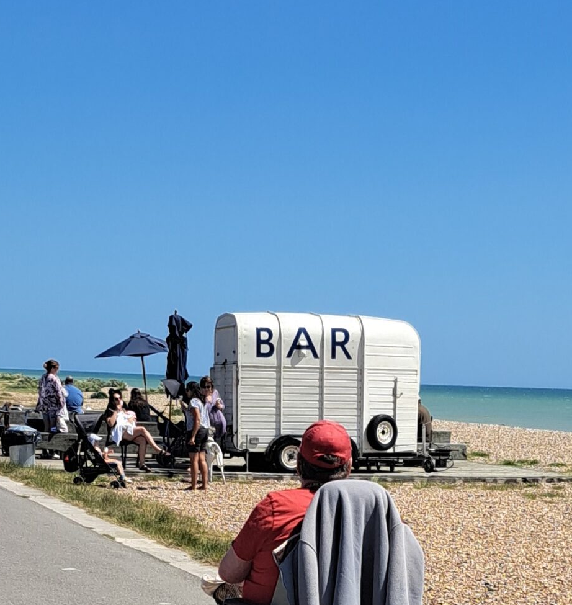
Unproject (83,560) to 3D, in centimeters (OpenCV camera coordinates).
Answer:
(-186, 238, 1179)

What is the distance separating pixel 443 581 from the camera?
38.8 feet

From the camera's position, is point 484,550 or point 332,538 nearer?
point 332,538

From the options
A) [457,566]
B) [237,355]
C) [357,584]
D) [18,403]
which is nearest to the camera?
[357,584]

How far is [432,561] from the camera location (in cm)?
1309

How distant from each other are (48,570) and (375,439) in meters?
12.4

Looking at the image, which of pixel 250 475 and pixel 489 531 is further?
pixel 250 475

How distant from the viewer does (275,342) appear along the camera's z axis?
72.9ft

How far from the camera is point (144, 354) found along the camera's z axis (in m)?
25.5

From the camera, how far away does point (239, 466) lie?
24253 mm

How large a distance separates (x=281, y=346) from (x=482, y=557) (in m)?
9.34

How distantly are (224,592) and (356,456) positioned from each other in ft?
57.6

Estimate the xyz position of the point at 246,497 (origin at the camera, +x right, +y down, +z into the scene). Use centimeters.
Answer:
(-58, 288, 1882)

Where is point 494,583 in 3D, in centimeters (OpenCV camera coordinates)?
(191, 258, 1169)

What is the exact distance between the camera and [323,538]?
4.82 m

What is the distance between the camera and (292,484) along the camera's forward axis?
21017 millimetres

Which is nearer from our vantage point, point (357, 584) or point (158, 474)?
point (357, 584)

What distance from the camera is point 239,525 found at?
49.4 feet

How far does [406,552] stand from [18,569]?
22.5 ft

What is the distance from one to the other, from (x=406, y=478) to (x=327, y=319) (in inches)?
124

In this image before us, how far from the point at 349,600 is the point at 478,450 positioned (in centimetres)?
3311

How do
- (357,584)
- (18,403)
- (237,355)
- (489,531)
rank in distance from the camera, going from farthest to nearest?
1. (18,403)
2. (237,355)
3. (489,531)
4. (357,584)

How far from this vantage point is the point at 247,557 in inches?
204
